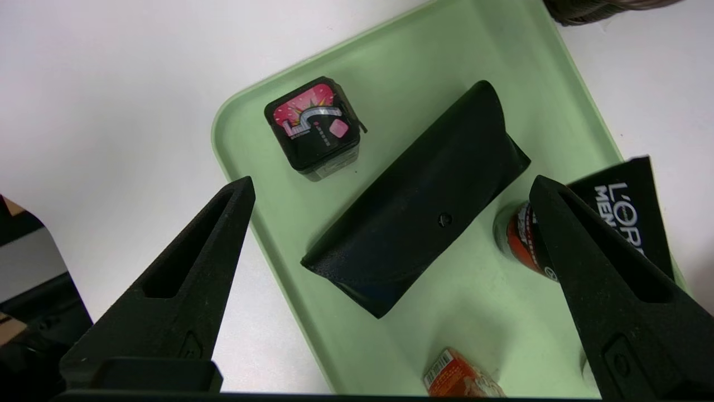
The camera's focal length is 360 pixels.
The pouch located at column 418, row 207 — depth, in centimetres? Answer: 23.8 centimetres
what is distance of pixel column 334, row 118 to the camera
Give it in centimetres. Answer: 19.6 centimetres
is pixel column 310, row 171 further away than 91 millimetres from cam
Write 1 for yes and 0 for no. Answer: 1
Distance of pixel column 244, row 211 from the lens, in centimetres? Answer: 10.9 centimetres
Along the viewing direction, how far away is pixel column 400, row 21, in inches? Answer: 10.9 inches
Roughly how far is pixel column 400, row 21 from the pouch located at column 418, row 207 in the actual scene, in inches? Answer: 5.8 inches
